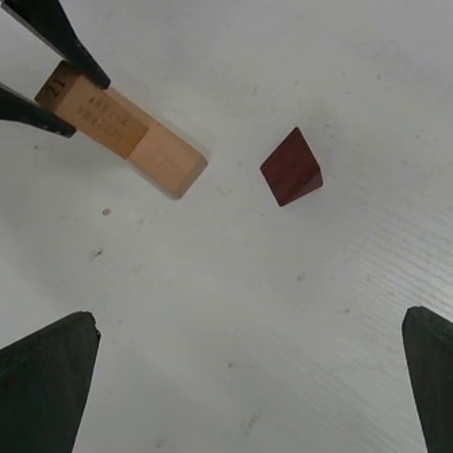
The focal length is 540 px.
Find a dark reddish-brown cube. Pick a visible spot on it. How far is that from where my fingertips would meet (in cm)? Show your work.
Where the fingertips would meet: at (249, 321), depth ≈ 14.9 cm
Dark reddish-brown cube: at (290, 171), depth ≈ 30.5 cm
Forward = object depth - fingertip depth = 30.5 - 14.9 = 15.6 cm
Right of the fingertips ≈ 1.8 cm
Down from the fingertips ≈ -6.6 cm
Distance = sqrt(forward^2 + right^2 + down^2) = sqrt(15.6^2 + 1.8^2 + (-6.6)^2) = 17.0 cm
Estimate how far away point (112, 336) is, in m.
0.320
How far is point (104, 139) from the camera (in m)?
0.296
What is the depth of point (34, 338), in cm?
11.8
